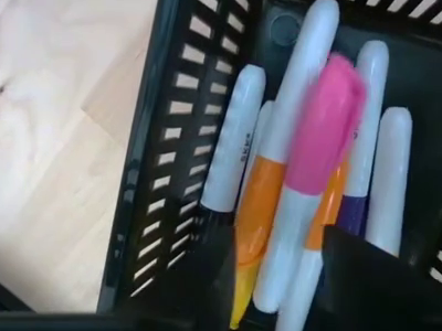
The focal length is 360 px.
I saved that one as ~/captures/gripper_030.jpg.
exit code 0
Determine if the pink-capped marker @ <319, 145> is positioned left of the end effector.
No.
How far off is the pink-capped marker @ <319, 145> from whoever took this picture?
10.7 centimeters.
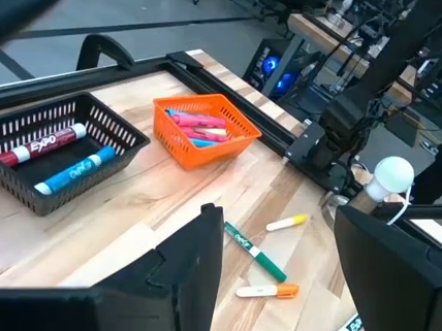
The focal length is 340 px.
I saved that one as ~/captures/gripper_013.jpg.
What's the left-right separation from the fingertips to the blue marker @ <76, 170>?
Left by 20.8 centimeters.
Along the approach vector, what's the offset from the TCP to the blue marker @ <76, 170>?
25.2 centimeters.
